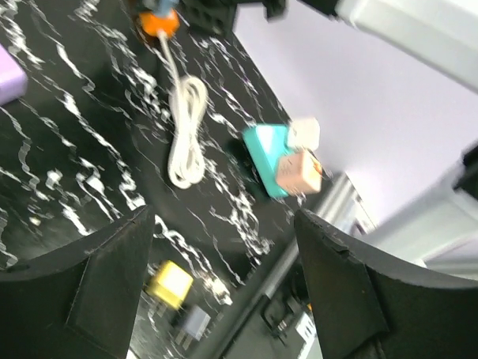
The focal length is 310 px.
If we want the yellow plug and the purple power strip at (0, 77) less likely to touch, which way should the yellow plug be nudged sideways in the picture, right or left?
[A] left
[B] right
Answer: B
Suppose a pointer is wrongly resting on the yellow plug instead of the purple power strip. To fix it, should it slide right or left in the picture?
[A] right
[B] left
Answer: B
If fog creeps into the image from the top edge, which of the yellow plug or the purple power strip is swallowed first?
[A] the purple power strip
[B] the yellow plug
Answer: A
